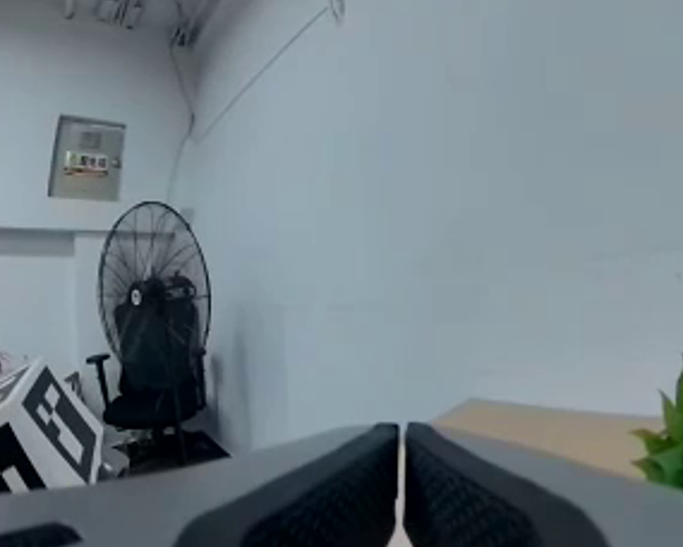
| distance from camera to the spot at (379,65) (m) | 1.02 |
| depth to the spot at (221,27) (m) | 2.14 |
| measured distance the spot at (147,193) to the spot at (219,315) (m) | 1.05 |
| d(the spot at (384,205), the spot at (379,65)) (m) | 0.45 |
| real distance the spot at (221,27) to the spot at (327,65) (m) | 1.49 |
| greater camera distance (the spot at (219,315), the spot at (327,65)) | spot at (219,315) |
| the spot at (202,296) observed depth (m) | 1.40 |
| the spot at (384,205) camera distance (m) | 1.02 |
